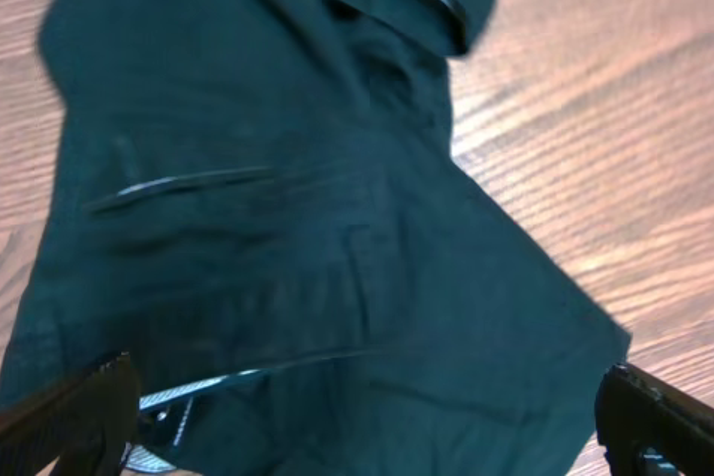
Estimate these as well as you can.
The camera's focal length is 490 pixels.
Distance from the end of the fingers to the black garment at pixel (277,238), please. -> ~19.3 cm
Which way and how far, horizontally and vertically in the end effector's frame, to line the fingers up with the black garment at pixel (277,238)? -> 5.3 cm left, 6.7 cm down
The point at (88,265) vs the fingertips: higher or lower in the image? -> higher
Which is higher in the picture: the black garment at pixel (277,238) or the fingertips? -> the black garment at pixel (277,238)
